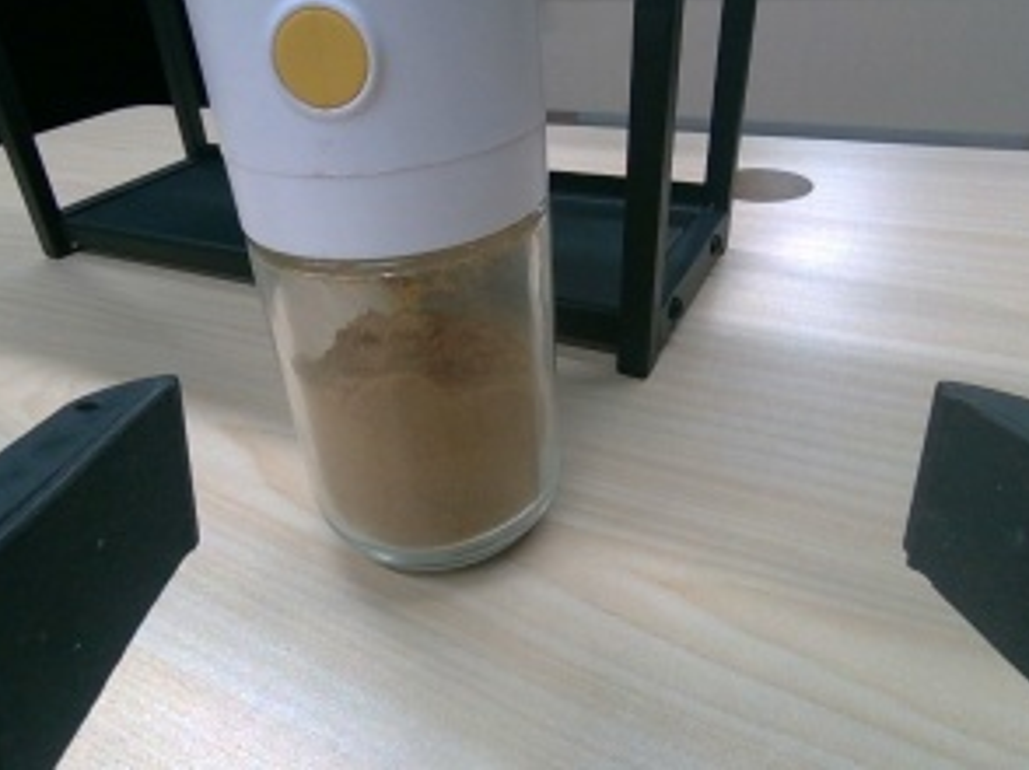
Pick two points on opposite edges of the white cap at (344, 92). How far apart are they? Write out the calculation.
Actual span ≈ 4.6 cm
Opposite edges: (210, 98), (539, 84)
Span in the image = √((539 - 210)² + (98 - 84)²) = 329 px
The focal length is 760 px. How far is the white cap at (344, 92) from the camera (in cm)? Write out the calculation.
Depth = focal length · actual span / span in the image = 760 · 4.6 / 329 = 10.6 cm
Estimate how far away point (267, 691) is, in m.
0.123
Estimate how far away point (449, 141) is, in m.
0.101
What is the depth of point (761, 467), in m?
0.163
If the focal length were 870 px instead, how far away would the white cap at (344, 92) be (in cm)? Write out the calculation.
Depth = focal length · actual span / span in the image = 870 · 4.6 / 329 = 12.2 cm
